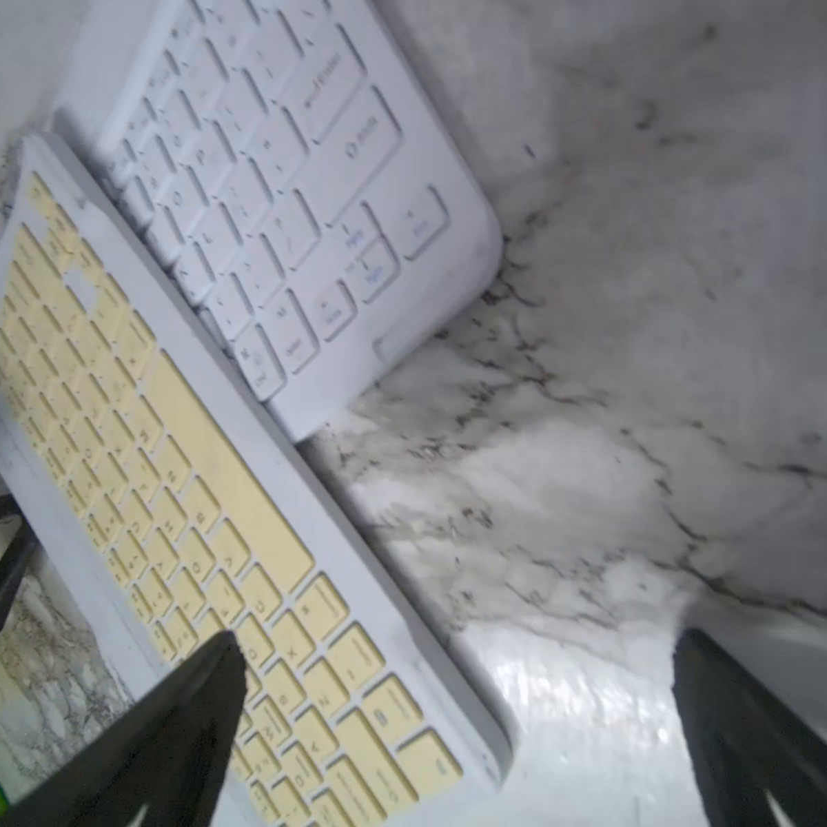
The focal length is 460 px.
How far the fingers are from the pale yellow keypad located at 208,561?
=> about 112 mm
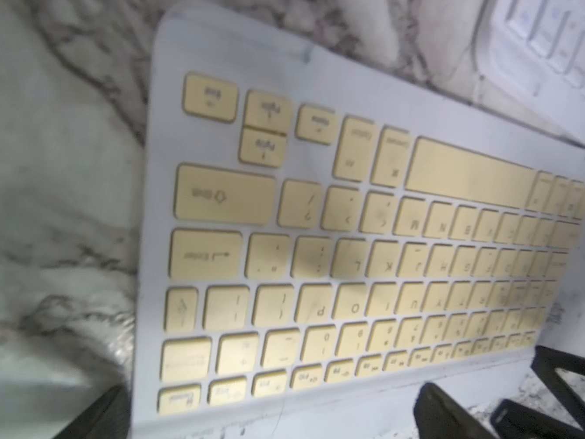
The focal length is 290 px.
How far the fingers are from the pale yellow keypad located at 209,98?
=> about 87 mm
